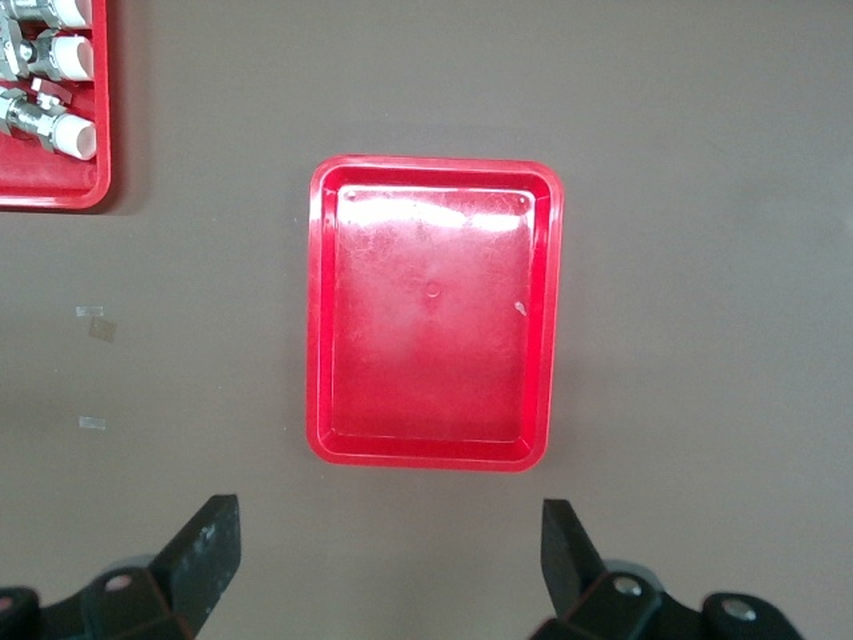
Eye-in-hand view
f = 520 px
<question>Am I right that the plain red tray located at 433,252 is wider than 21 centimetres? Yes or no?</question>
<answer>Yes.</answer>
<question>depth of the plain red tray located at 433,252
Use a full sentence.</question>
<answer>Relative to the camera, the plain red tray located at 433,252 sits at a depth of 57.4 centimetres.</answer>
